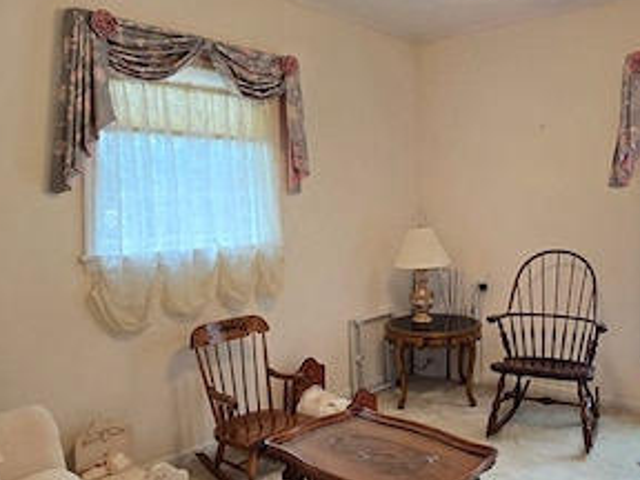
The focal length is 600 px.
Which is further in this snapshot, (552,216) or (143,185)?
(552,216)

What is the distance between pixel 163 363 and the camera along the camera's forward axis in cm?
321

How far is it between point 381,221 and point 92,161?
2045 millimetres

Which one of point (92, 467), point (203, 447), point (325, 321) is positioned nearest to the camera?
point (92, 467)

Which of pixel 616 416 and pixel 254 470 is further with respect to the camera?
pixel 616 416

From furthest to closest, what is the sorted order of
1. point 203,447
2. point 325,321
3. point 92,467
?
point 325,321, point 203,447, point 92,467

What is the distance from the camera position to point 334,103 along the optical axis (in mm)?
3965

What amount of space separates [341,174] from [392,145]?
1.94ft

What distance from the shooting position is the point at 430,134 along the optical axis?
179 inches

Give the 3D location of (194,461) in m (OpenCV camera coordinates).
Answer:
(-0.61, 1.12, 3.25)

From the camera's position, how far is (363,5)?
3.78 metres

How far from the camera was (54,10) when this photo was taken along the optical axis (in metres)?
2.79

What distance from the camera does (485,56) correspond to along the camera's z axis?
4140 millimetres

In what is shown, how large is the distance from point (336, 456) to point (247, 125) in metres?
2.02

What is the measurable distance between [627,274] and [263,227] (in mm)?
2227

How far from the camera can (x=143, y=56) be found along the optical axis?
9.75ft

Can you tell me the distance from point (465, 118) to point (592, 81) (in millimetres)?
973

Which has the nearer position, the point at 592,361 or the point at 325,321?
the point at 592,361

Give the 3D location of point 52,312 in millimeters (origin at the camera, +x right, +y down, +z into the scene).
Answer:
(-1136, 309, 2848)

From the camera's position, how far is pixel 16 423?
2224mm

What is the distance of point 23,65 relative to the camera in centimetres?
273

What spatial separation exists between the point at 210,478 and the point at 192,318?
0.79m

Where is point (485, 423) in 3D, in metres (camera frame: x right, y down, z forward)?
(1.00, 1.09, 3.51)
